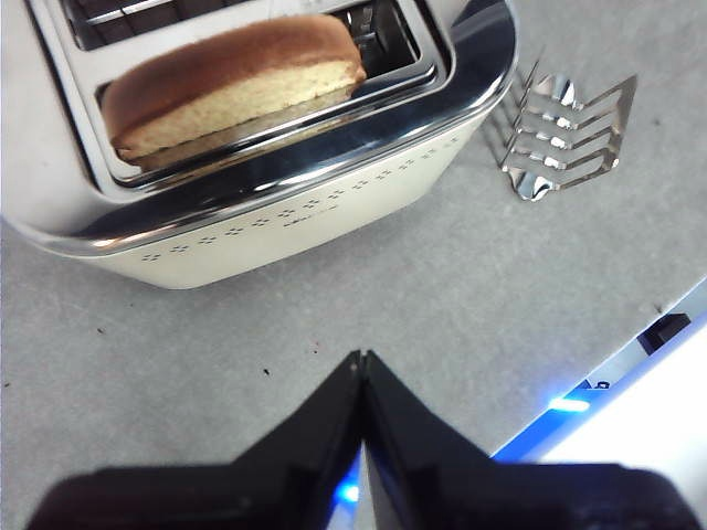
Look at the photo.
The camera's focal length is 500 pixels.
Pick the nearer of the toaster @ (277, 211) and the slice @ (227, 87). The slice
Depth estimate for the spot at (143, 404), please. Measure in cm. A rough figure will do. ~37 centimeters
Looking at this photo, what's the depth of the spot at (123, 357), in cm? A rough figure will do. ~37 centimeters
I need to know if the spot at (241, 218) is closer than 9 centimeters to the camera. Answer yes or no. No
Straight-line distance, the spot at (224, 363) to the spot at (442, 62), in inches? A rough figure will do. ~10 inches
